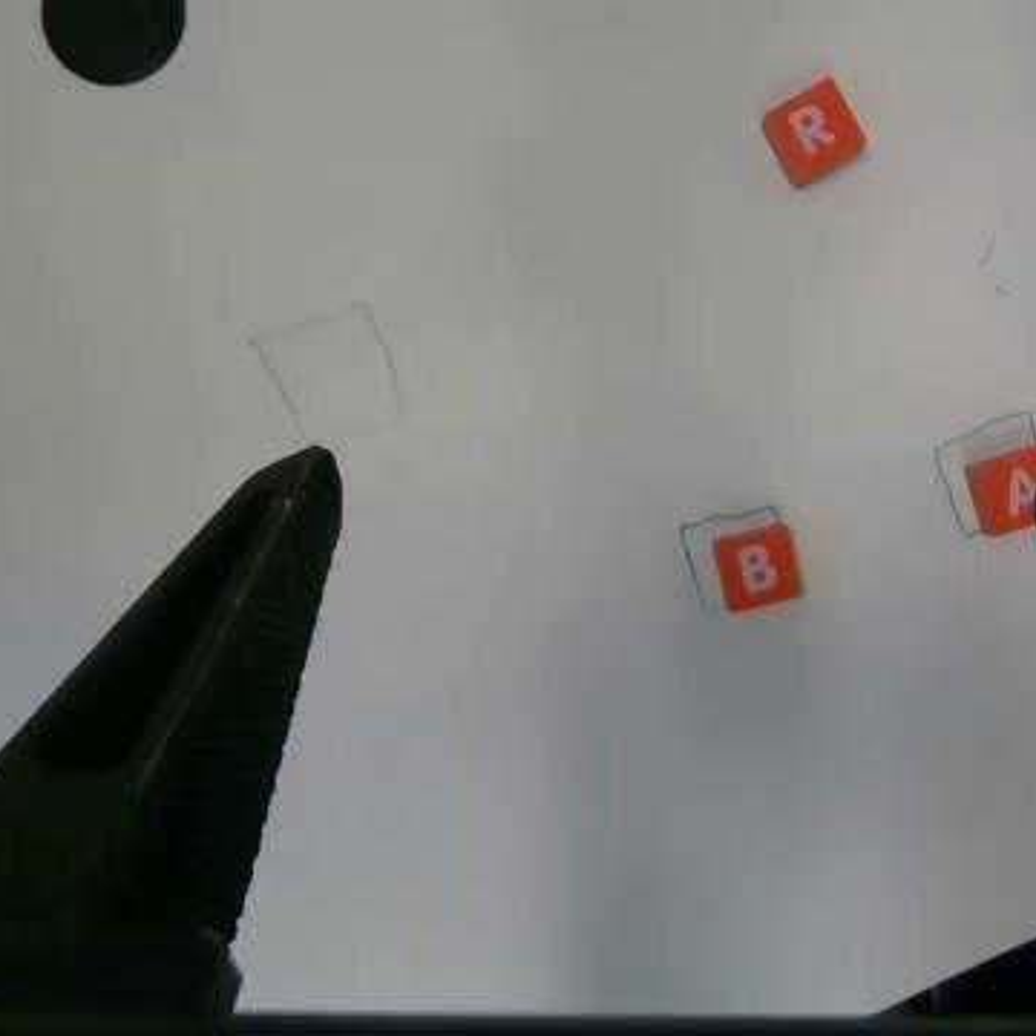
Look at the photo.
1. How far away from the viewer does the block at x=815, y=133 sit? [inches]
Somewhere near 14.2 inches.
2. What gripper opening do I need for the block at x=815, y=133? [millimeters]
About 32 millimeters.
